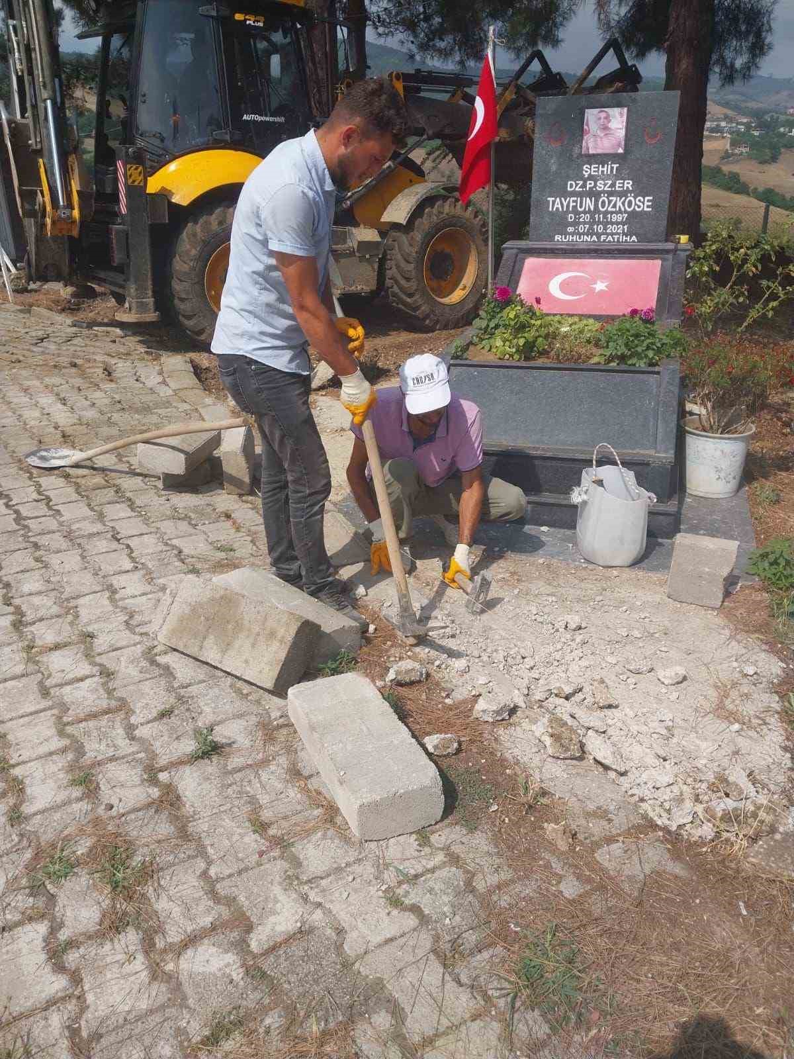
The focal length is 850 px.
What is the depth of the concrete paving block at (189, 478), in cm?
537.5
